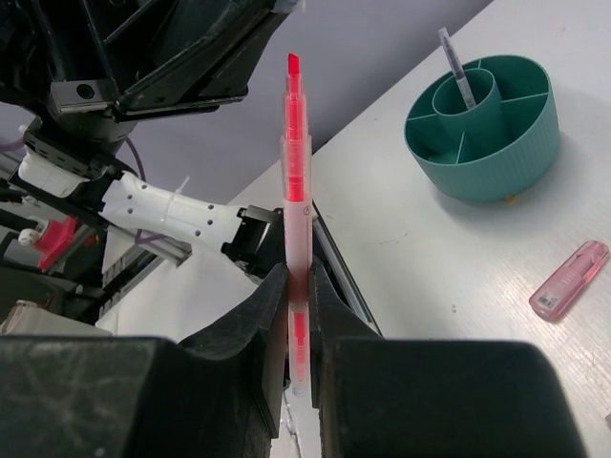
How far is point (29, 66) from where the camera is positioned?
0.211 metres

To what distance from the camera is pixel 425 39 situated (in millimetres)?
659

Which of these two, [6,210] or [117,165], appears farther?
[6,210]

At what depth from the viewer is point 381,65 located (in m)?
0.668

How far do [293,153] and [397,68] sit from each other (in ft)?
2.090

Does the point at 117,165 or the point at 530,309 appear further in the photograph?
the point at 117,165

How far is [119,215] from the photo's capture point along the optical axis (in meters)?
0.461

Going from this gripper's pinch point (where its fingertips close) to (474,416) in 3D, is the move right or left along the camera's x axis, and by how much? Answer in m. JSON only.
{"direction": "right", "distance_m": 0.019}

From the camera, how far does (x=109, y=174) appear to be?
1.547 feet

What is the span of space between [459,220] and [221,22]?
0.395 metres

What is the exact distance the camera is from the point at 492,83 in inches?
14.58

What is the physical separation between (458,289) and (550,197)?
0.447 ft

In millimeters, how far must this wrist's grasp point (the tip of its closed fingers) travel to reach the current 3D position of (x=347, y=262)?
371

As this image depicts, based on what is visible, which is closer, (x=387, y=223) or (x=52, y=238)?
(x=387, y=223)

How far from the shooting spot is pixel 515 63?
0.394 metres

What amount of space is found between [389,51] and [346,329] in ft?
2.211

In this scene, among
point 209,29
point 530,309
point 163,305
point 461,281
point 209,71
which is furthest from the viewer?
point 163,305

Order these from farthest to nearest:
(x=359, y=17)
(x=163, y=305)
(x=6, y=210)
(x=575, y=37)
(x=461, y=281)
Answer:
(x=6, y=210) → (x=163, y=305) → (x=359, y=17) → (x=575, y=37) → (x=461, y=281)

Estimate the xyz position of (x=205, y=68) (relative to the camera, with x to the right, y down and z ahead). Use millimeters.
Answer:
(-37, -54, 127)

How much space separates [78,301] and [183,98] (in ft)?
8.333

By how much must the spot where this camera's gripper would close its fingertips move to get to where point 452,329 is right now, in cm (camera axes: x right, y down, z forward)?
(14.9, 8.8, 23.8)

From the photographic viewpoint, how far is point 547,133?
35.8 cm

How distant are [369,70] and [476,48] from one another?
0.179 metres

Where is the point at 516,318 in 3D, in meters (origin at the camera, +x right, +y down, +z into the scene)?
(0.195, 0.088, 0.356)

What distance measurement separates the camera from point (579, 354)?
1.029 feet

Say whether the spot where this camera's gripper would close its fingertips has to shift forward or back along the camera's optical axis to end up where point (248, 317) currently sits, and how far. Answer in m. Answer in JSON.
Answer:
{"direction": "back", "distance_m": 0.058}

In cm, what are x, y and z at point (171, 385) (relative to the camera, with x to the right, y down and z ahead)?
(-1.3, 1.5, 3.4)
